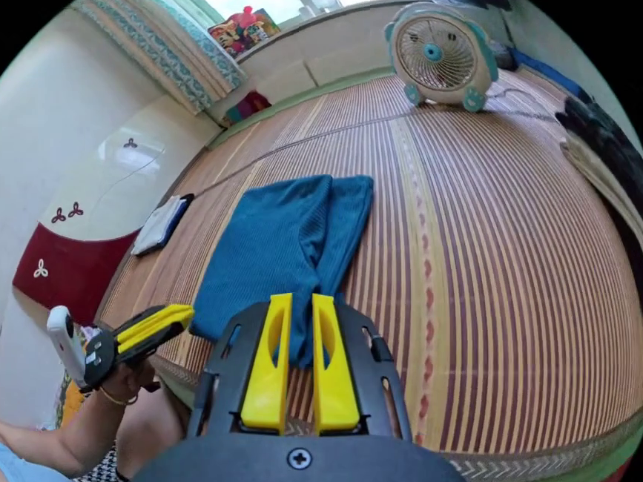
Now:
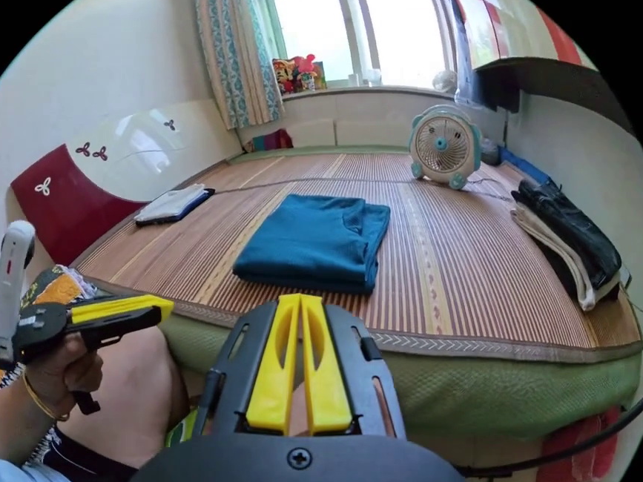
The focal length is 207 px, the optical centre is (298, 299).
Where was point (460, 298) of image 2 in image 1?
[473, 374]
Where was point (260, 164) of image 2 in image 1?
[236, 141]
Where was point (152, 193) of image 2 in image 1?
[142, 217]
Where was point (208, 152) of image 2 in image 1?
[184, 147]
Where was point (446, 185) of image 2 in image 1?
[460, 107]
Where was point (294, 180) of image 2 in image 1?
[263, 156]
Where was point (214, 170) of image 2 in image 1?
[197, 163]
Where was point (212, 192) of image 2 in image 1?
[191, 198]
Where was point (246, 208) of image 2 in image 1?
[212, 220]
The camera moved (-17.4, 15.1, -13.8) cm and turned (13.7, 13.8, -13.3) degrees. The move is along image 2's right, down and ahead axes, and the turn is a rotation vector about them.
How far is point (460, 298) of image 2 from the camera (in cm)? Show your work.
Match in image 1: (473, 374)
Lens distortion: too large to triangulate
Depth ≈ 30.3 cm
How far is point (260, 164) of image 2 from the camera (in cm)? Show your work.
Match in image 1: (236, 141)
Lens distortion: too large to triangulate
Depth ≈ 135.0 cm
